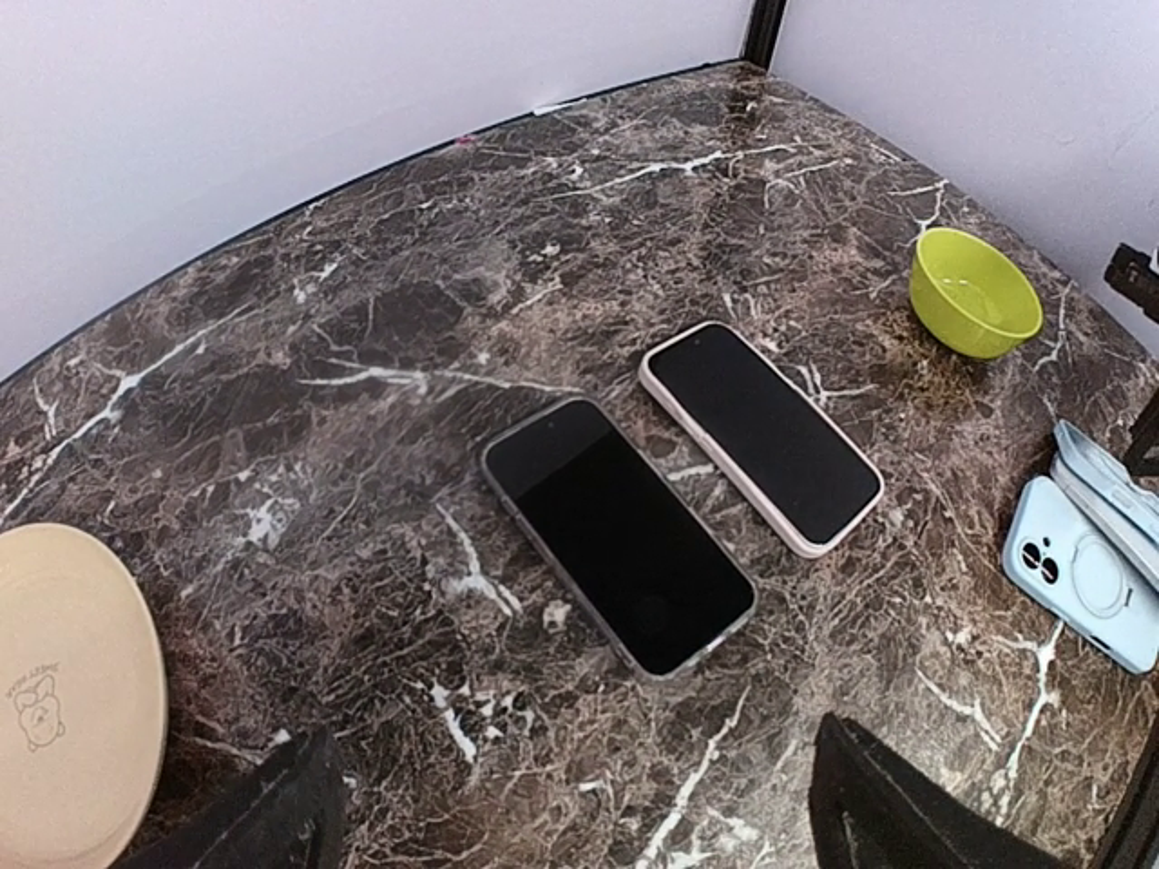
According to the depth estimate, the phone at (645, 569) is 290 mm from the camera.
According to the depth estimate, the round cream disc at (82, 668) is 240 mm from the camera.
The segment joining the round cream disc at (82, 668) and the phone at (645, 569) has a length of 299 mm.
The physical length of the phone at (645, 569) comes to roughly 149 mm.
